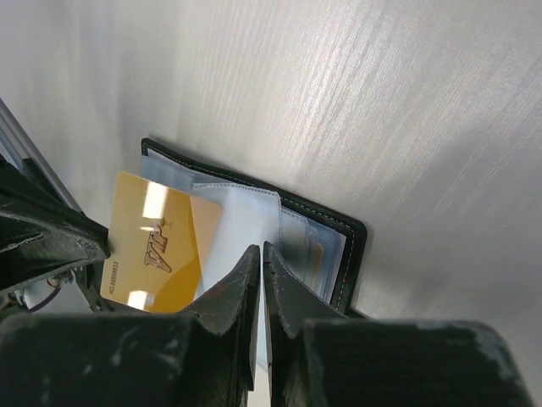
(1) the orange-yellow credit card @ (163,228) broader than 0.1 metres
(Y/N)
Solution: N
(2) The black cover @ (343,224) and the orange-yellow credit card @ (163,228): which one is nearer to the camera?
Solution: the black cover
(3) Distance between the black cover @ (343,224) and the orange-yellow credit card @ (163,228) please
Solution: 3.7 inches
